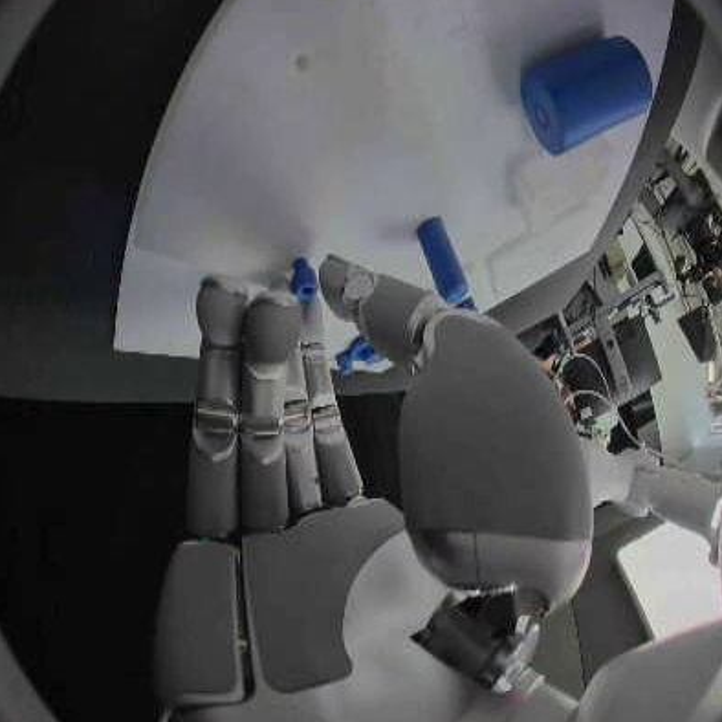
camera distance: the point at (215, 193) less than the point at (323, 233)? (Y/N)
Y

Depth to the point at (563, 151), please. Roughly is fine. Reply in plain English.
The distance between the lens and the point at (563, 151) is 0.07 m.

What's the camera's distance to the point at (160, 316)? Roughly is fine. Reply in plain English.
The range from the camera to the point at (160, 316) is 0.13 m.

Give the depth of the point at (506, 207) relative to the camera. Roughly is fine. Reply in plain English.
Measured from the camera, the point at (506, 207) is 0.15 m away.

